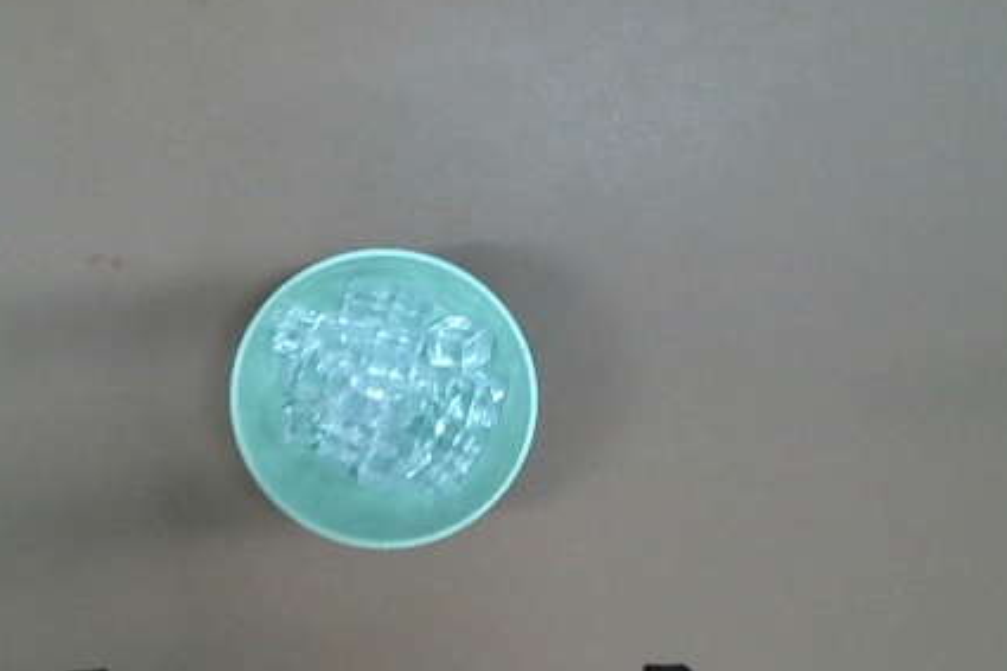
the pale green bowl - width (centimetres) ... 13.5
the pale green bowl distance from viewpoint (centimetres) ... 42.9
